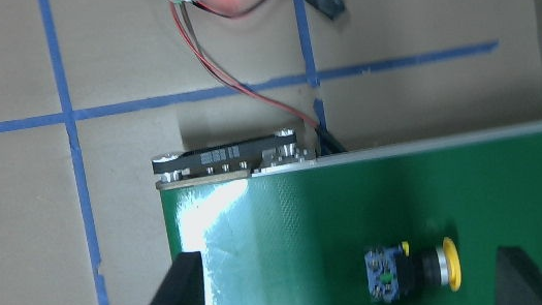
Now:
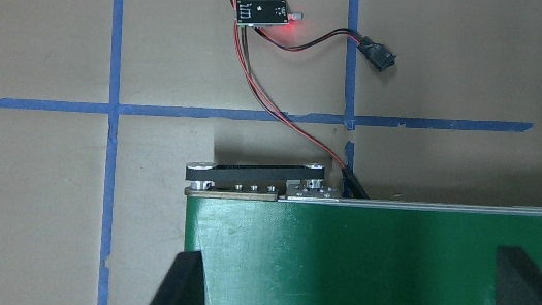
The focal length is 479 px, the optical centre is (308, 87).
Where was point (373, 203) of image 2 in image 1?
[351, 155]
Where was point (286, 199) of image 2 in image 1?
[260, 172]
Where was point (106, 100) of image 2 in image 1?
[59, 110]
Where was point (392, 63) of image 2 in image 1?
[343, 9]
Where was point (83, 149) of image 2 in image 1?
[47, 164]
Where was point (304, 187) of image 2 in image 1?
[278, 155]
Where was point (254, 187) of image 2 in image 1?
[226, 167]
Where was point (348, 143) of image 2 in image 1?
[316, 100]
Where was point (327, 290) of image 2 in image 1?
[321, 251]
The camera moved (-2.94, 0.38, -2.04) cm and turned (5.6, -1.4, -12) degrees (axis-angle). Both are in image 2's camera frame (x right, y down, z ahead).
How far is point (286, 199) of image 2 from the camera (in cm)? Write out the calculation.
In image 1: (260, 172)
Lens distortion: small
With the camera's turn undone = (260, 172) rotated by (-5.6, 1.4, 12) degrees = (249, 210)
Disparity in x = 249 - 286 = -37 px
Pixels from centre = 249 - 308 = -59 px
Depth = (focal length · move right - pixels from centre · move ahead) / disparity = (479 · (-2.94) - (-59) · (-2.04)) / (-37) = (-1408.26 - 120.36) / (-37) = -1528.62 / (-37) = 41.3 cm
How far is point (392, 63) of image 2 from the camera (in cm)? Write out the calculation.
In image 1: (343, 9)
Lens distortion: small
With the camera's turn undone = (343, 9) rotated by (-5.6, 1.4, 12) degrees = (365, 66)
Disparity in x = 365 - 392 = -27 px
Pixels from centre = 365 - 308 = 57 px
Depth = (focal length · move right - pixels from centre · move ahead) / disparity = (479 · (-2.94) - 57 · (-2.04)) / (-27) = (-1408.26 - (-116.28)) / (-27) = -1291.98 / (-27) = 47.9 cm
